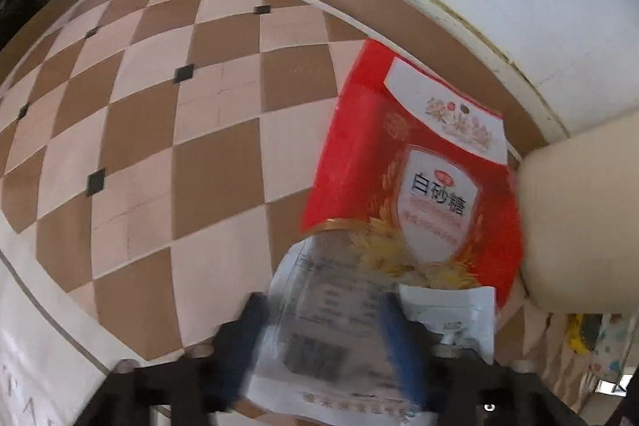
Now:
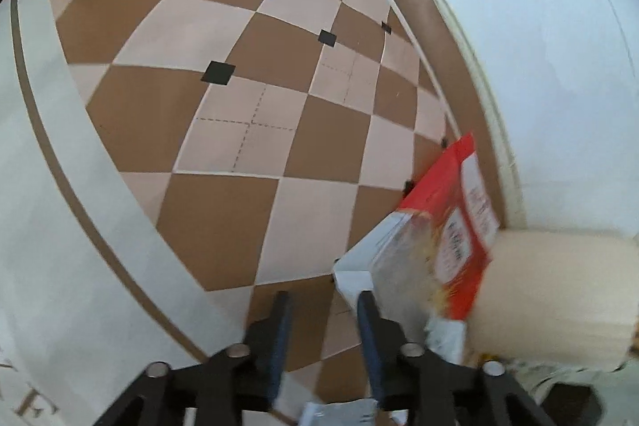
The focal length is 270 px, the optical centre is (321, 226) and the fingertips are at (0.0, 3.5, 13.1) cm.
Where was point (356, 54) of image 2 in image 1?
[223, 65]
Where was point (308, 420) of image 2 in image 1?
out of view
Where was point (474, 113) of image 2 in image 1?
[427, 30]
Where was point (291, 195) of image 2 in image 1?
[187, 254]
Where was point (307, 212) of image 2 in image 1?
[211, 262]
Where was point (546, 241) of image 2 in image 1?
[598, 136]
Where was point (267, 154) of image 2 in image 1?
[152, 228]
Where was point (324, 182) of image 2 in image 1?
[221, 223]
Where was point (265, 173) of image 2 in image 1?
[155, 247]
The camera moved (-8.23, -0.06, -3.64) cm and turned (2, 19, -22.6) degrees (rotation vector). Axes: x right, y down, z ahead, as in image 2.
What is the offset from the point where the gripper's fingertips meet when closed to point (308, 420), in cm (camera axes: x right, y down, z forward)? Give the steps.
In image 1: out of view, so can't triangulate
Depth ≈ 12.4 cm
Right of the camera ≈ -0.7 cm
Down from the camera ≈ 11.0 cm
From the fingertips = (right, down, depth) − fingertips = (-0.7, 11.0, 12.4) − (0.0, 3.5, 13.1) = (-0.7, 7.5, -0.7) cm
Is that point where the fingertips would close? no
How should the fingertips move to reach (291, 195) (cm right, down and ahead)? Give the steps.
In image 1: (187, 254)
Lens distortion: noticeable, but triangulation still works here
Corrected for the turn = (187, 254) rotated by (-2, -19, 22.6) degrees = (47, 183)
Disparity in x = 47 − 291 = -244 px
Pixels from centre = 47 − 321 = -274 px
Depth = (focal length × move right − pixels from centre × move ahead) ÷ disparity = (270 × (-8.23) − (-274) × (-3.64)) ÷ (-244) = (-2222.1 − 997.36) ÷ (-244) = -3219.46 ÷ (-244) = 13.2 cm
Right of the camera = (x − centre x) × depth ÷ focal length = (291 − 321) × 13.2 ÷ 270 = -1.5 cm
Down from the camera = (y − centre y) × depth ÷ focal length = (195 − 226) × 13.2 ÷ 270 = -1.5 cm
From the fingertips = (right, down, depth) − fingertips = (-1.5, -1.5, 13.2) − (0.0, 3.5, 13.1) = (-1.5, -5.0, 0.1) cm
Is that point where the fingertips would close? no
